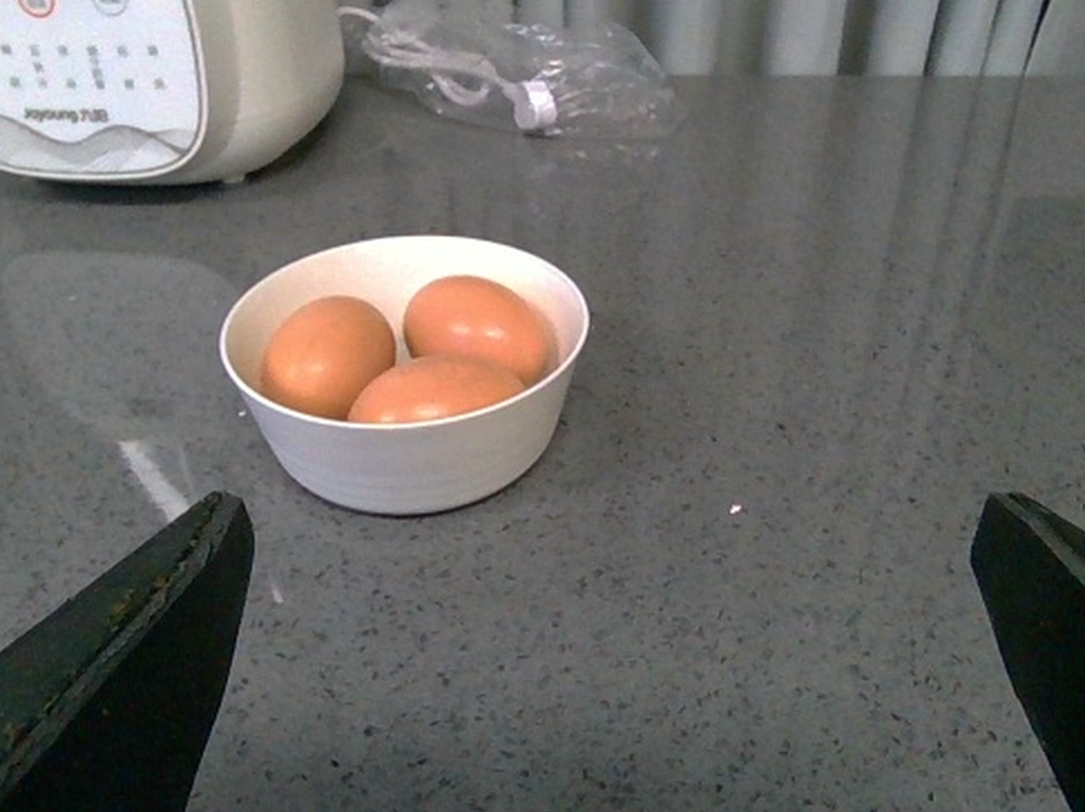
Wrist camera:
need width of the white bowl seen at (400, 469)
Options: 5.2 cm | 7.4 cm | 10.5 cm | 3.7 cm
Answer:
10.5 cm
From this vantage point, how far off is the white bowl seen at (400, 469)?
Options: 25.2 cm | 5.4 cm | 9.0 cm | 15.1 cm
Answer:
25.2 cm
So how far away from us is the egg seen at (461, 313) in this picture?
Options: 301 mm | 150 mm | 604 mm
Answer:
301 mm
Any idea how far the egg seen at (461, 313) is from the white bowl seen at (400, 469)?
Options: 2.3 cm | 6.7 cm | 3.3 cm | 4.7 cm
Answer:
6.7 cm
